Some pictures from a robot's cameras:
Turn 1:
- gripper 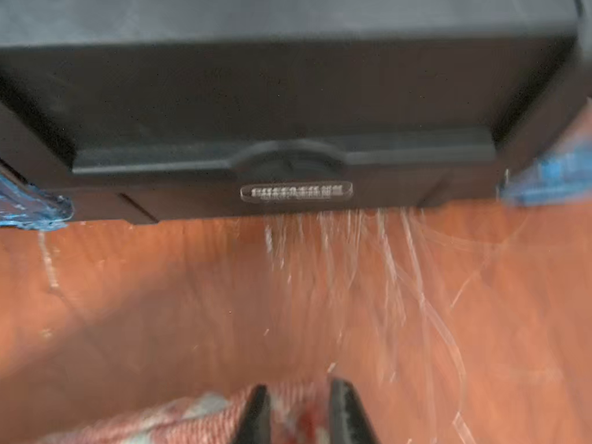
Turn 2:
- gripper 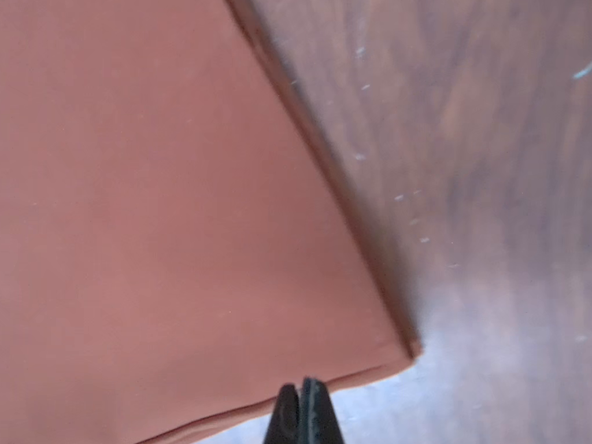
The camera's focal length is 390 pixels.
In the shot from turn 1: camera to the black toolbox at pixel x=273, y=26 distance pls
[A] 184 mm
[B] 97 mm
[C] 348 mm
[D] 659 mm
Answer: [B]
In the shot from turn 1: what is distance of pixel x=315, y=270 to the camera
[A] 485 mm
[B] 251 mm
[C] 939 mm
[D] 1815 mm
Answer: [B]
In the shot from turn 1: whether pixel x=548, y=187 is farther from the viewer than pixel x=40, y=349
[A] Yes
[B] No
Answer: [B]
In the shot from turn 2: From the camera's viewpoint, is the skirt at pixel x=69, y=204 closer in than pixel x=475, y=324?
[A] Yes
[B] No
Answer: [B]
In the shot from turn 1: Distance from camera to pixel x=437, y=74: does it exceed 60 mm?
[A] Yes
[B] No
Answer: [A]
